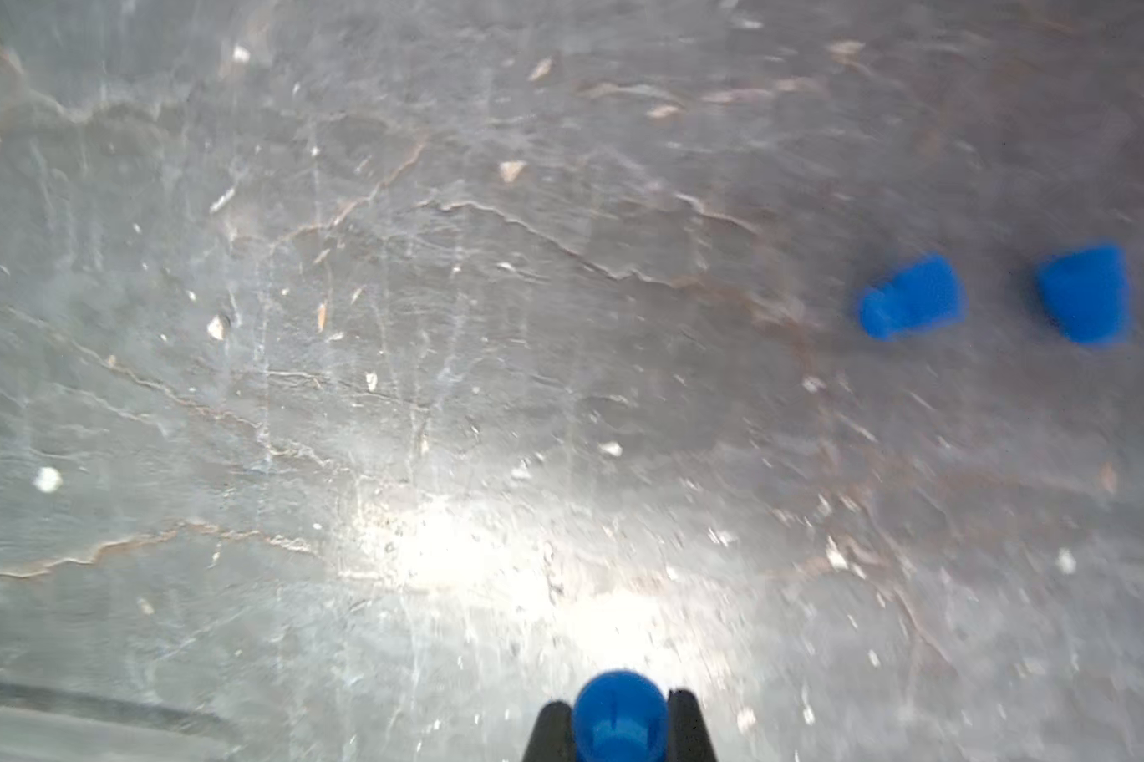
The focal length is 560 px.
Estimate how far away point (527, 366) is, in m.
0.159
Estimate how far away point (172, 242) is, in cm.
15.8
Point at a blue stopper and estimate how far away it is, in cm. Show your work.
Location: (637, 739)
Opposite edges: (577, 752), (664, 752)
Span in pixels = 664 − 577 = 87 px
Physical span ≈ 1.3 cm
Distance from the camera = focal length × physical span ÷ span in pixels = 560 × 1.3 ÷ 87 = 8.4 cm
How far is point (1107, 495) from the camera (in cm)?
15.7
